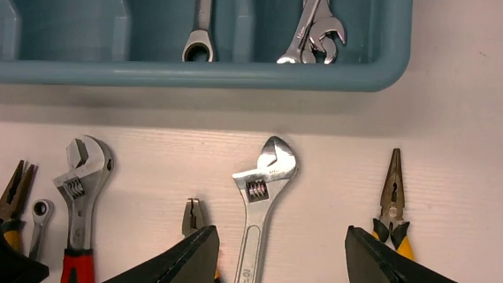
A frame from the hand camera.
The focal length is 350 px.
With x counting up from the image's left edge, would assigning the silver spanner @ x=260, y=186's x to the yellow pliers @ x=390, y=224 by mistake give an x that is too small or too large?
Too small
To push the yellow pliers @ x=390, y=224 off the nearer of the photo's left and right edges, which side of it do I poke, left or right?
Left
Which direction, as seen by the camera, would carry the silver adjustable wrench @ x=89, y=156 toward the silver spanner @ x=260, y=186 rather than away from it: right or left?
Right
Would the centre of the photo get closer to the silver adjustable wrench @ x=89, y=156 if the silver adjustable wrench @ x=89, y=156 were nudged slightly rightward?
Yes
